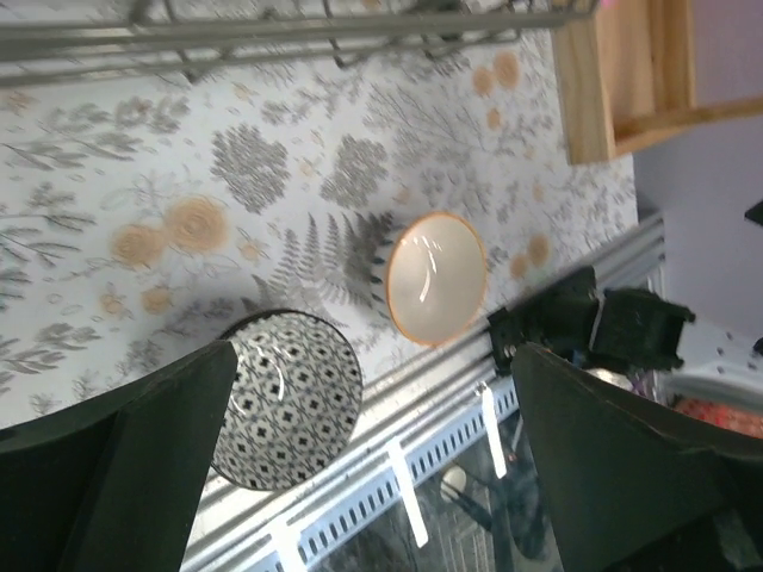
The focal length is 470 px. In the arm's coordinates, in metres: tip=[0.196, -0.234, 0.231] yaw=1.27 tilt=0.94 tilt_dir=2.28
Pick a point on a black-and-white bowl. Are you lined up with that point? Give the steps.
Black-and-white bowl: pixel (292, 411)
Going straight down, the gripper lands at: (193, 288)
Offset right in the picture ~ 0.057 m
Offset up in the picture ~ -0.093 m
Picture right, in the arm's axes = (cos(yaw), sin(yaw)) = (cos(1.27), sin(1.27)) = (0.296, 0.955)
Picture up, in the arm's axes = (-sin(yaw), cos(yaw)) = (-0.955, 0.296)
Move = offset right * picture right + offset up * picture up = 0.057 * (0.296, 0.955) + (-0.093) * (-0.955, 0.296) = (0.106, 0.027) m
Goal = tip + move = (0.196, -0.234) + (0.106, 0.027) = (0.302, -0.207) m
Length of the move = sqrt(0.106**2 + 0.027**2) = 0.109 m
Lined up (within 0.02 m)? 0.109 >= 0.02, so no
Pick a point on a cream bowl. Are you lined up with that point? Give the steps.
Cream bowl: pixel (430, 262)
Going straight down, the gripper lands at: (193, 288)
Offset right in the picture ~ 0.214 m
Offset up in the picture ~ 0.011 m
Picture right, in the arm's axes = (cos(yaw), sin(yaw)) = (cos(1.27), sin(1.27)) = (0.296, 0.955)
Picture up, in the arm's axes = (-sin(yaw), cos(yaw)) = (-0.955, 0.296)
Move = offset right * picture right + offset up * picture up = 0.214 * (0.296, 0.955) + 0.011 * (-0.955, 0.296) = (0.053, 0.208) m
Goal = tip + move = (0.196, -0.234) + (0.053, 0.208) = (0.249, -0.026) m
Length of the move = sqrt(0.053**2 + 0.208**2) = 0.215 m
Lined up (within 0.02 m)? 0.215 >= 0.02, so no
